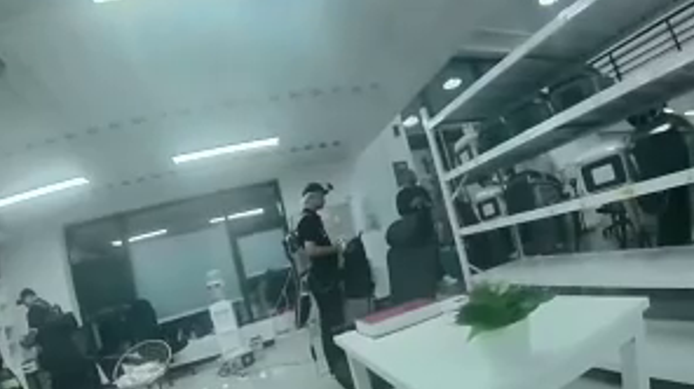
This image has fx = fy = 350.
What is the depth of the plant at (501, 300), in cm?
61.3
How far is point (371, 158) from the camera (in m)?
5.624
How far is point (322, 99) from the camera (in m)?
3.797
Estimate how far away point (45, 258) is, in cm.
403.7
